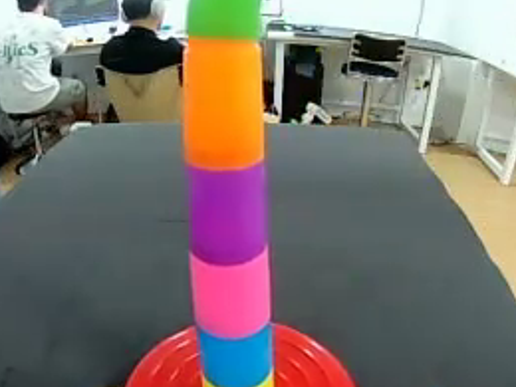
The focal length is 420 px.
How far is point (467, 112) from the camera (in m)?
2.927
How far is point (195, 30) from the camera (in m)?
0.131
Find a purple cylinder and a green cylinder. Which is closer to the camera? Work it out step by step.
Purple cylinder: pixel (227, 199), depth ≈ 16.8 cm
Green cylinder: pixel (223, 10), depth ≈ 12.4 cm
Depths: 12.4 < 16.8
Answer: green cylinder
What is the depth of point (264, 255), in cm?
19.7
